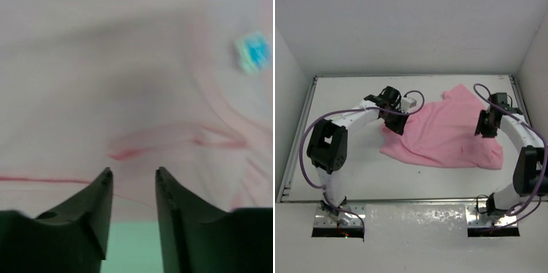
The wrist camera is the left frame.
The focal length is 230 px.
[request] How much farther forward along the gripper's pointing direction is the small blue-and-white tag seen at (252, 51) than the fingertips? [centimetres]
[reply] Approximately 9.4cm.
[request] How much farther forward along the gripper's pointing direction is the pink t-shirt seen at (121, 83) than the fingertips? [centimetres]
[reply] Approximately 9.8cm.
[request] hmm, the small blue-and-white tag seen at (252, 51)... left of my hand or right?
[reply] For the small blue-and-white tag seen at (252, 51), it's right.
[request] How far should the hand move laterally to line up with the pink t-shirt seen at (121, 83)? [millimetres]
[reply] Should be 10mm to the left.
